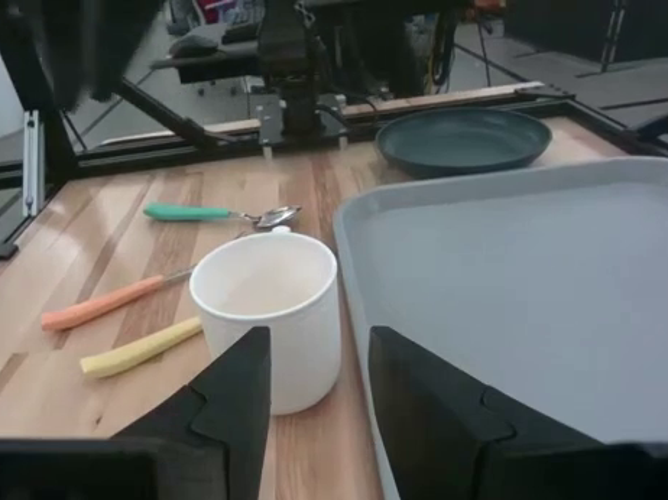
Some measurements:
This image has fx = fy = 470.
Quick one: is the peach handle at (x=65, y=318) leftward of the tool tip? Yes or no?
yes
left or right of the jaws: the tray at (x=551, y=272)
right
Verify: TCP axis passes within 45 mm of the white cup at (x=265, y=281). Yes or no?
no
how much further does the gripper need to advance to be level with the tray at (x=551, y=272)
~254 mm
